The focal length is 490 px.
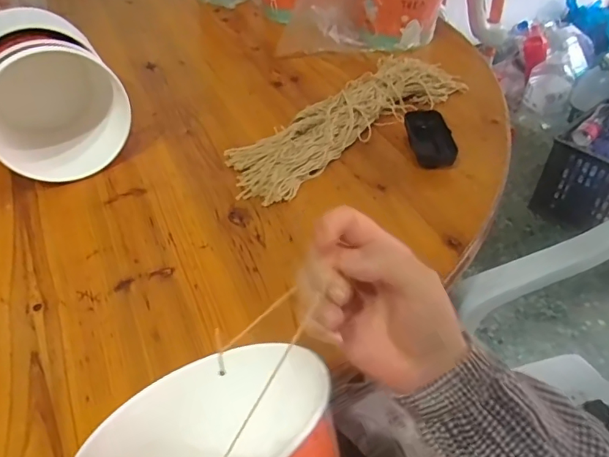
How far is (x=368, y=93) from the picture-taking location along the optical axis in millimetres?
702

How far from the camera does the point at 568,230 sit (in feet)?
5.223

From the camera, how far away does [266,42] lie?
2.979 feet

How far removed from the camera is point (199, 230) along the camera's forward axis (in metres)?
0.560

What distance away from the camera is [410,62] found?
0.784 metres

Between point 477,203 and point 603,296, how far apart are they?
3.587ft

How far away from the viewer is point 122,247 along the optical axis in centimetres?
54.8

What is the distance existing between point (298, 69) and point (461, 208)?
398mm

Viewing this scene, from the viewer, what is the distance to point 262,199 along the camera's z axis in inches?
23.32

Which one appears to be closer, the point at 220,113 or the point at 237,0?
the point at 220,113

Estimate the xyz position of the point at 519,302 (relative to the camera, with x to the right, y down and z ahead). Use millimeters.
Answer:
(625, 216, 1430)

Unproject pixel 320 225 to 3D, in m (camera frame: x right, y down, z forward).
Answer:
(0.009, -0.002, 0.285)

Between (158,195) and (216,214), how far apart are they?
0.283 ft

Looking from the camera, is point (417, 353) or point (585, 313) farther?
point (585, 313)

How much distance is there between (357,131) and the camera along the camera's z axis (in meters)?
0.665

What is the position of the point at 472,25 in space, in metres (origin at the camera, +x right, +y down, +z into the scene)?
(0.542, -0.654, 1.584)

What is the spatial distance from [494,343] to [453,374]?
1116 mm

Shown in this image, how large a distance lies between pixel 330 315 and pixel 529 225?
4.897 ft

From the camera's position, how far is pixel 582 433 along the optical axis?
30.9 cm

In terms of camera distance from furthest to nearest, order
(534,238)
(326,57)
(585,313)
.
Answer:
(534,238) → (585,313) → (326,57)

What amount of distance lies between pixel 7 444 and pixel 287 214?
345 millimetres

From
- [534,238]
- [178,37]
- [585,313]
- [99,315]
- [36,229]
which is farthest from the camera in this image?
[534,238]

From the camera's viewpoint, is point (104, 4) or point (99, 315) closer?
point (99, 315)
